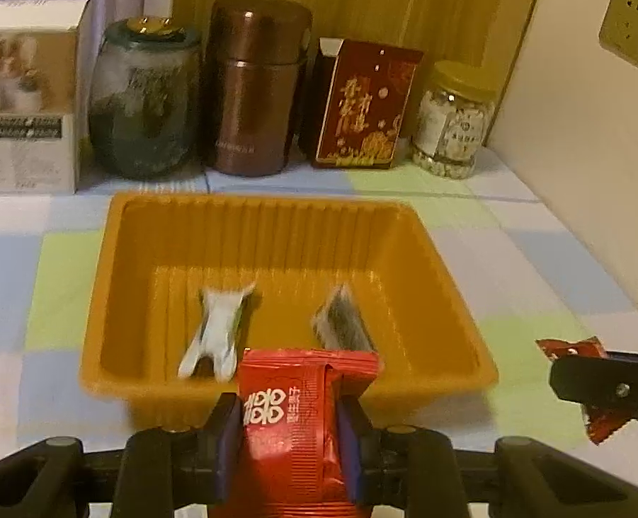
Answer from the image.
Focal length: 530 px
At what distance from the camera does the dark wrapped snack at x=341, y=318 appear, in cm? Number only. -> 40.5
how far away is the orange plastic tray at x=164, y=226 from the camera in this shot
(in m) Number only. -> 0.442
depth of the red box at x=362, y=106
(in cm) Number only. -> 60.6
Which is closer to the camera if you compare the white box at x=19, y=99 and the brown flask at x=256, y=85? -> white box
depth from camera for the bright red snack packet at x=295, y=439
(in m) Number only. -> 0.134
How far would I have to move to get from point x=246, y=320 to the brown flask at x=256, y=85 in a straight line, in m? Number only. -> 0.264
